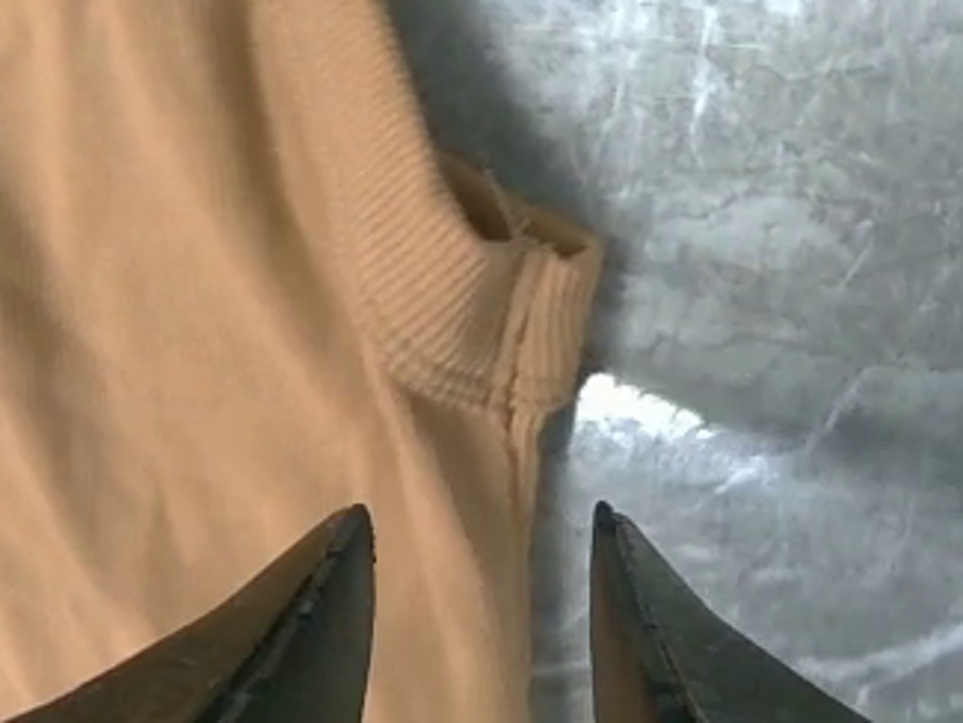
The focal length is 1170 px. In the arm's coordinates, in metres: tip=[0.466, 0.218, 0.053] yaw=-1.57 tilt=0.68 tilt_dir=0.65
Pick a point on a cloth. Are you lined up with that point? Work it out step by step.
Cloth: pixel (16, 256)
Spot straight below the gripper: (590, 439)
Offset right in the picture ≈ -0.108 m
Offset up in the picture ≈ 0.020 m
Picture right, in the arm's axes = (cos(yaw), sin(yaw)) = (cos(-1.57), sin(-1.57)) = (0.001, -1.000)
Picture up, in the arm's axes = (-sin(yaw), cos(yaw)) = (1.000, 0.001)
Move = offset right × picture right + offset up × picture up = -0.108 × (0.001, -1.000) + 0.020 × (1.000, 0.001) = (0.020, 0.108) m
Target = tip + move = (0.466, 0.218) + (0.020, 0.108) = (0.486, 0.326) m
Length of the move = √(0.020² + 0.108²) = 0.110 m
Lined up (within 0.02 m)? 0.110 ≥ 0.02, so no
